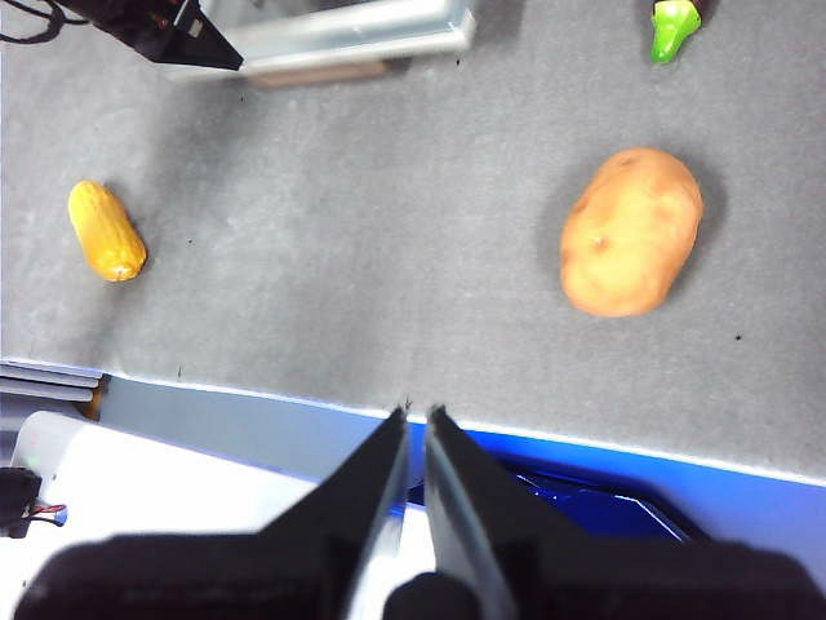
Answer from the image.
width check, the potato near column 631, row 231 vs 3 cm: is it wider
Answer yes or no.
Yes.
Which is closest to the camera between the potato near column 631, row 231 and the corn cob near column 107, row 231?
The potato.
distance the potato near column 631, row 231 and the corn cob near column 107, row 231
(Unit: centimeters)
45.2 cm.
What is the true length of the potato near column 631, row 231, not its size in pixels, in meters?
0.091 m.
